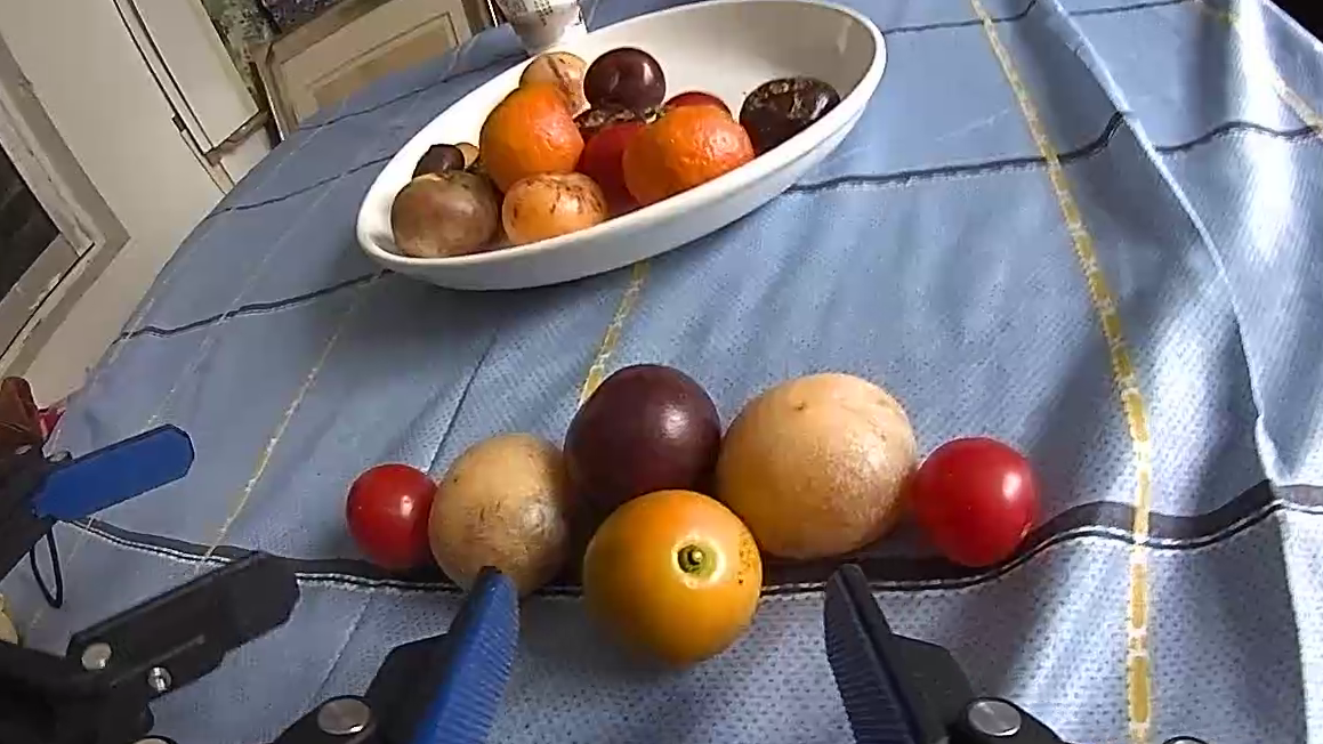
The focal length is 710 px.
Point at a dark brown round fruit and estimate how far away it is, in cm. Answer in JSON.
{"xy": [646, 431], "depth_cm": 15.8}
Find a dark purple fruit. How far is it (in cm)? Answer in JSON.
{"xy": [621, 75], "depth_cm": 31.0}
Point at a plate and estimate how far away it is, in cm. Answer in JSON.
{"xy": [723, 45], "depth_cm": 36.2}
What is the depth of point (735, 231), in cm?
25.6
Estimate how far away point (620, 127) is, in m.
0.266
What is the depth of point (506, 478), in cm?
16.5
